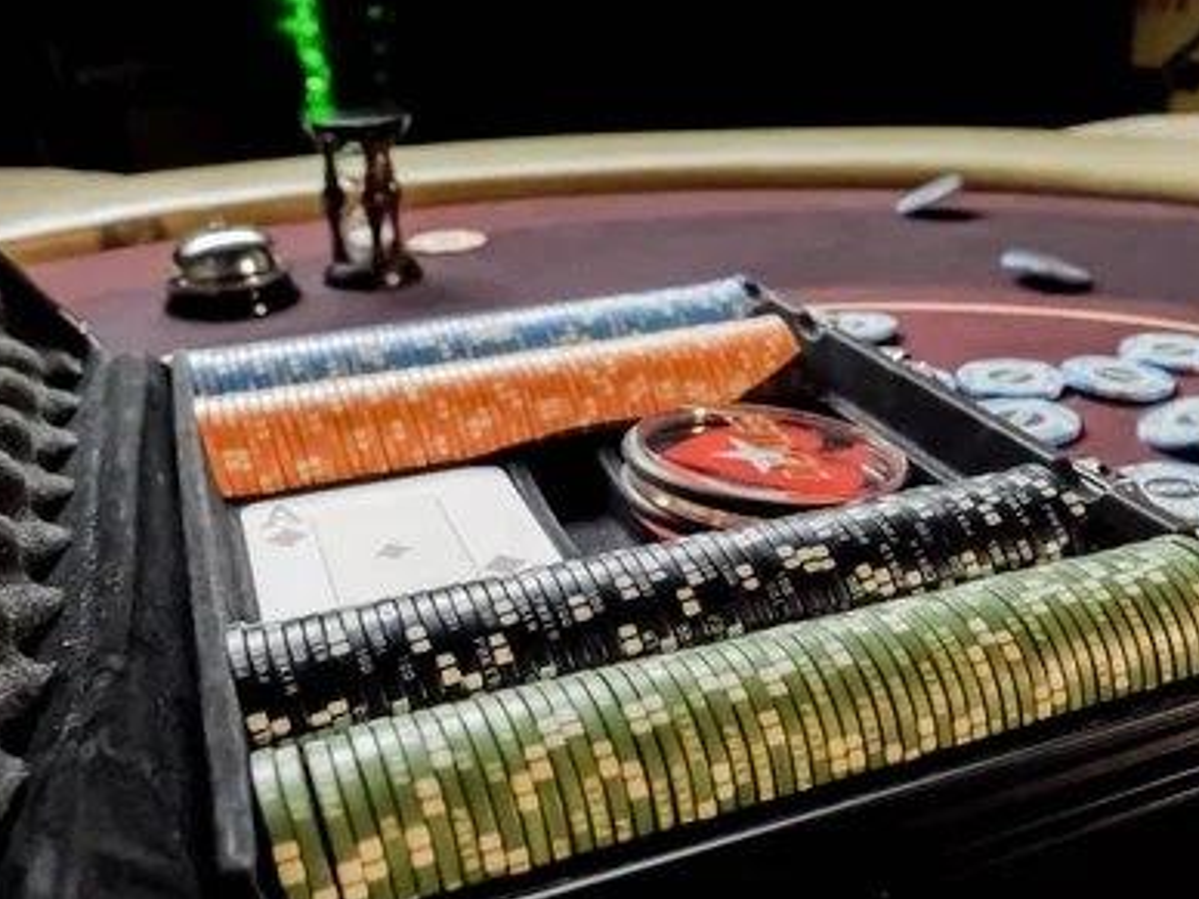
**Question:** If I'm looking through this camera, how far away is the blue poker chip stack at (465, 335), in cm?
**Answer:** 52 centimetres.

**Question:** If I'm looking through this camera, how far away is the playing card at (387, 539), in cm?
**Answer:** 45 centimetres.

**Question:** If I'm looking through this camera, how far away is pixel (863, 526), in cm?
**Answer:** 40 centimetres.

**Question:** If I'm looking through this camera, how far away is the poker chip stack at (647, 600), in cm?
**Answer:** 37 centimetres.

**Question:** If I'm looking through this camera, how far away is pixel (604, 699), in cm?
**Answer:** 33 centimetres.

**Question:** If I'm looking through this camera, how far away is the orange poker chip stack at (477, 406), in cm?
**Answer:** 49 centimetres.

